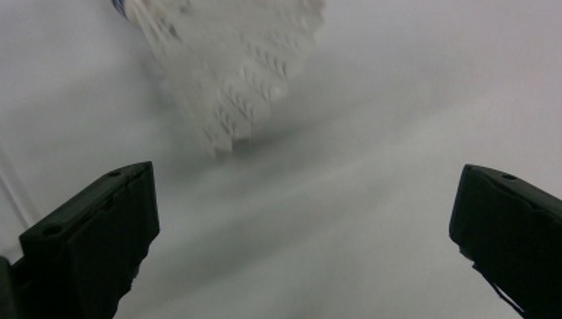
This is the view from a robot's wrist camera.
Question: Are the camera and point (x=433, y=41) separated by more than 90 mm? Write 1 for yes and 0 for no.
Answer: 1

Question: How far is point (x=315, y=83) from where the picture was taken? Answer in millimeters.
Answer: Somewhere near 141 mm.

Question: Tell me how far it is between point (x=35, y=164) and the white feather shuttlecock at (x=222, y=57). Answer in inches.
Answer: Around 3.6 in, point to point.

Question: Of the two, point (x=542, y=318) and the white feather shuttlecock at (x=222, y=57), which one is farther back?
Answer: I think the white feather shuttlecock at (x=222, y=57).

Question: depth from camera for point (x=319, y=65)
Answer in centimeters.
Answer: That's 14.1 cm.

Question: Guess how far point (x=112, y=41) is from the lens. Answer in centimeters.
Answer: I'd say 12.8 cm.

